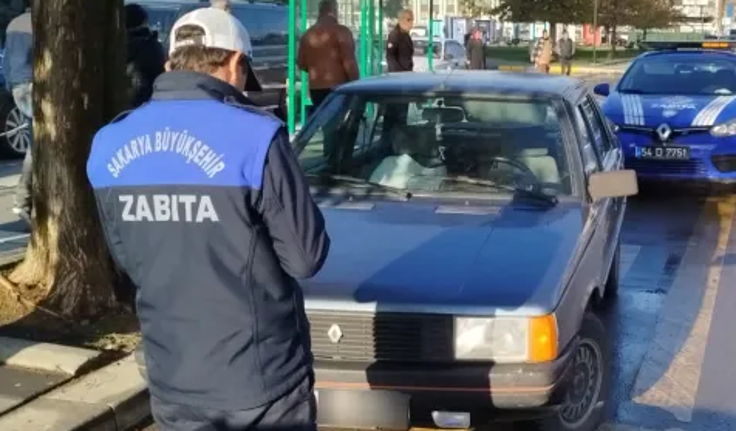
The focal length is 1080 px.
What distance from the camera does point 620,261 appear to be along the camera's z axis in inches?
323

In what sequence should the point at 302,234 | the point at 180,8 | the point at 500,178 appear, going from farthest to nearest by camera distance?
the point at 180,8
the point at 500,178
the point at 302,234

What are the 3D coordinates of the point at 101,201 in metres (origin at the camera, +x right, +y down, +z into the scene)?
(-0.67, -0.04, 2.71)

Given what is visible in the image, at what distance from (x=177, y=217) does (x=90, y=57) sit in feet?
12.3

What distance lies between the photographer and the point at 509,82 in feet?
19.7

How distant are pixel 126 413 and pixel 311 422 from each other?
2.54 m

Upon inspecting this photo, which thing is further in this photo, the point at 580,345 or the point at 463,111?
the point at 463,111

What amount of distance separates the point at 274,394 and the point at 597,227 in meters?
3.00

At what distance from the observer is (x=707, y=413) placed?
5203 millimetres

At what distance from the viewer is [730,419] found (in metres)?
5.12

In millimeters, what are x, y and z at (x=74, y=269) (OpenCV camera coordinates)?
(-1688, 312, 6167)

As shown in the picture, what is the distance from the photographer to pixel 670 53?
13.0m

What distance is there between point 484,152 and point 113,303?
2.37m

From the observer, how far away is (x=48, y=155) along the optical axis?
604 centimetres

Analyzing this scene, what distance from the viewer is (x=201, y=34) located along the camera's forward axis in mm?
2655

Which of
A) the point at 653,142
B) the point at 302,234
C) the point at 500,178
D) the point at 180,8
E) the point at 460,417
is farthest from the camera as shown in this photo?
the point at 180,8

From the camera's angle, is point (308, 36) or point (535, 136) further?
point (308, 36)

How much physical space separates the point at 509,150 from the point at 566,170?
12.5 inches

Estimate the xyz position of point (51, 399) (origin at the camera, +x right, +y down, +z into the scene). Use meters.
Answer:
(-1.47, 0.86, 4.99)

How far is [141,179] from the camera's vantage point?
2561 mm

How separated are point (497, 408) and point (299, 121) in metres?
11.1

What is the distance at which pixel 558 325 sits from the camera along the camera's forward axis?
4088 mm
